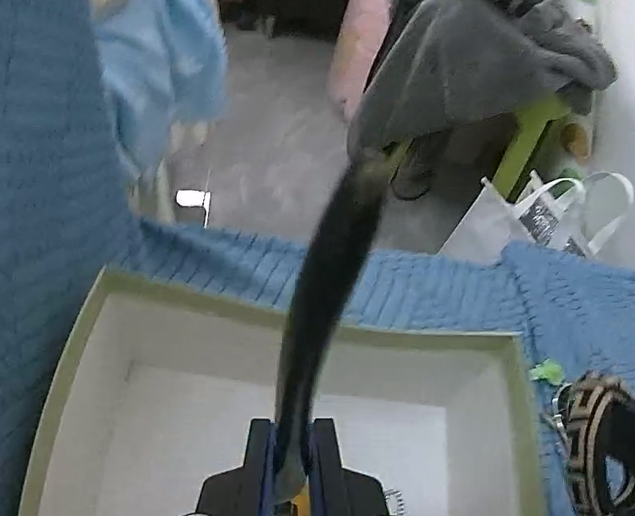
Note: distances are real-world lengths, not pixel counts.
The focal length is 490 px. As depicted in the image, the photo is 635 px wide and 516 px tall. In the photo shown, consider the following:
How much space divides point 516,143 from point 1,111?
2.646 ft

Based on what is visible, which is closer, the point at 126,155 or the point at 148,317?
the point at 148,317

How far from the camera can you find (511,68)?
69.9 centimetres

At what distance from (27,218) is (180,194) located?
83.1 cm

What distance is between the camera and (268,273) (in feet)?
1.30

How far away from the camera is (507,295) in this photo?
0.43 metres

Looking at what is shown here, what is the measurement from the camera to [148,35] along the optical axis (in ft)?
1.39

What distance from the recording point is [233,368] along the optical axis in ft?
1.02

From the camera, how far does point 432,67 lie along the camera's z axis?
80.8cm

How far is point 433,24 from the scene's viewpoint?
31.12 inches

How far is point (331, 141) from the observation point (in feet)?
3.99

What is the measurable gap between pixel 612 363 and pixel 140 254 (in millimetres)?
451

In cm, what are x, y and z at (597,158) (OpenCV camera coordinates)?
(60.2, -22.7, 91.6)

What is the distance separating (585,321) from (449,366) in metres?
0.24

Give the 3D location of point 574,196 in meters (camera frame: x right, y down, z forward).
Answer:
(0.345, -0.089, 0.590)

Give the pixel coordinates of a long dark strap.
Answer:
(327, 291)

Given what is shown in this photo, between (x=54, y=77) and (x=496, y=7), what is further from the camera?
(x=496, y=7)

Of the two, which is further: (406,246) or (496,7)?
(406,246)
